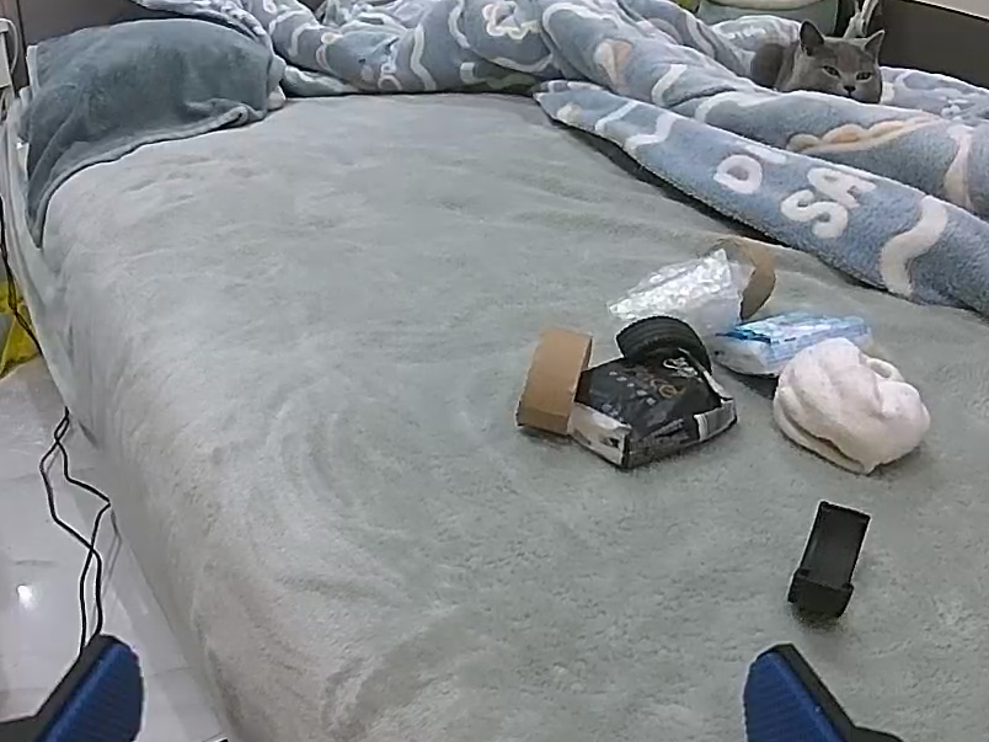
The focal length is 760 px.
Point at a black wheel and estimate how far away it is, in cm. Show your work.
Location: (652, 337)
Edge pixels: (619, 335), (702, 344)
Size in pixels = sqrt((702 - 619)**2 + (344 - 335)**2) = 83 px
True size ~ 4.0 cm
Depth = focal length * true size / size in pixels = 760 * 4.0 / 83 = 36.6 cm
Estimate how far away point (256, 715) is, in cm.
32.0
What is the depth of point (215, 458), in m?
0.376
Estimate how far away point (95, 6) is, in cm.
128.5
